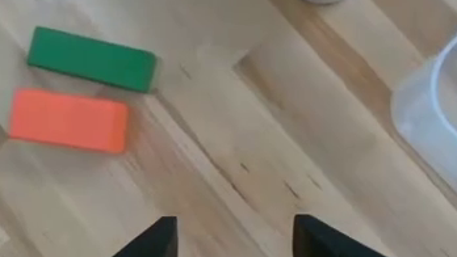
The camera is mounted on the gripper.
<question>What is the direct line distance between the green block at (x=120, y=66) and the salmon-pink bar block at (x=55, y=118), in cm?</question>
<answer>4.9</answer>
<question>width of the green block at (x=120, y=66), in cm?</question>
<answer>2.3</answer>
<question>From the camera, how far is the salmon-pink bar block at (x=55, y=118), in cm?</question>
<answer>24.2</answer>
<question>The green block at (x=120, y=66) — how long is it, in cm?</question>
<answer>7.7</answer>
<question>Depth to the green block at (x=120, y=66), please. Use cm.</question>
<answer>25.3</answer>
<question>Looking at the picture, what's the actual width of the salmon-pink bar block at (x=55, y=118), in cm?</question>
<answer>2.8</answer>
